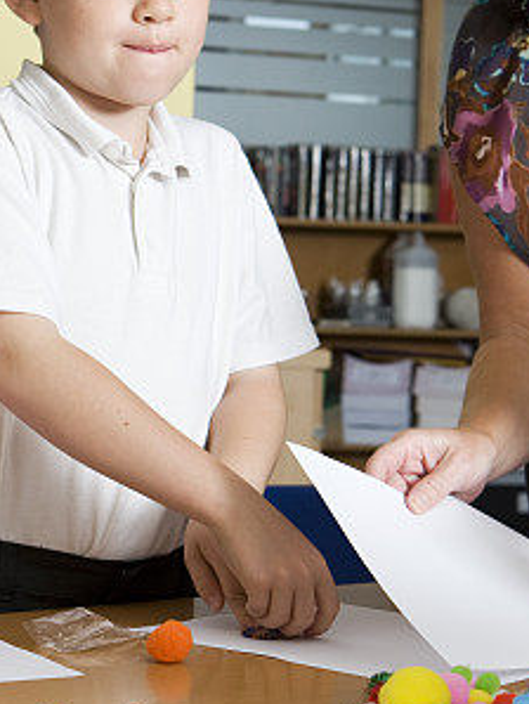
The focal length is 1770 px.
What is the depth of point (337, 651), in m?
1.40
